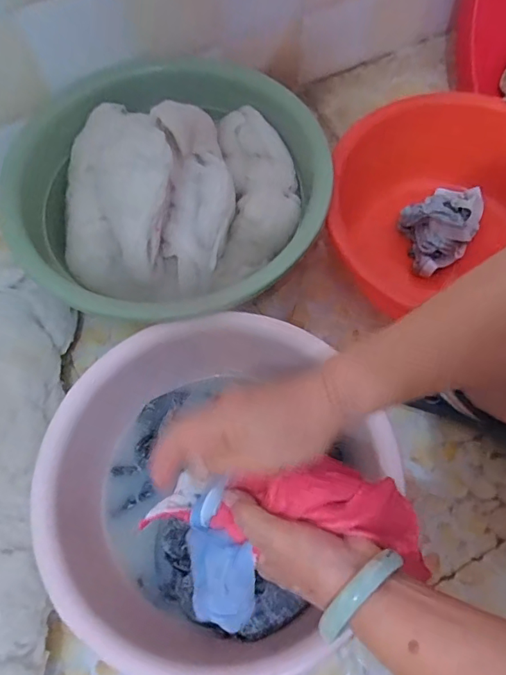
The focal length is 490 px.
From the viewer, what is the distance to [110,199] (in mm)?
674

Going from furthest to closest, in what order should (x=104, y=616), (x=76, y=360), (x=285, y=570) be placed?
(x=76, y=360), (x=104, y=616), (x=285, y=570)

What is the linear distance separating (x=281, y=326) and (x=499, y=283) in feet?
1.04

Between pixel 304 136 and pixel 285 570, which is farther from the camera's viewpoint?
pixel 304 136

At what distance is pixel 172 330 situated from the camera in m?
0.61

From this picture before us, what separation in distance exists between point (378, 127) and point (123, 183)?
0.41 metres

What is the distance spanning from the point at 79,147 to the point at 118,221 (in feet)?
0.53

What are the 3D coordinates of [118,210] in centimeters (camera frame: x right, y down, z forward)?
(-18.0, -16.8, 66.7)

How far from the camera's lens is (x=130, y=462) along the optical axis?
2.119 feet

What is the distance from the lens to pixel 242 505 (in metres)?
0.37

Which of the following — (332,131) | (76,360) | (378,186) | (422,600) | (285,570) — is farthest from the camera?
(332,131)

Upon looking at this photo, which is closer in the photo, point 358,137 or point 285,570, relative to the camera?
point 285,570

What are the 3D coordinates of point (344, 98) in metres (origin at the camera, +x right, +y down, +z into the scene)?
(0.176, -0.460, 0.967)

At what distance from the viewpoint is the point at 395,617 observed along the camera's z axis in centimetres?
29.9

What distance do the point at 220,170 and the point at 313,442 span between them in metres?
0.49

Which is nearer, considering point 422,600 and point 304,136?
point 422,600

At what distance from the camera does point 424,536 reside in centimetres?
63.5

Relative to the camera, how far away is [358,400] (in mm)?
338

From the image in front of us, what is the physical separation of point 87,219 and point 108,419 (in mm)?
286

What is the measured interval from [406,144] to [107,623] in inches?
30.80

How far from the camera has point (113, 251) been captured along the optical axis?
0.68 m

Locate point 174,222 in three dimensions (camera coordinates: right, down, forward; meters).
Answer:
(-0.107, -0.157, 0.682)

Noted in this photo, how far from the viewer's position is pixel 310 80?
3.295ft
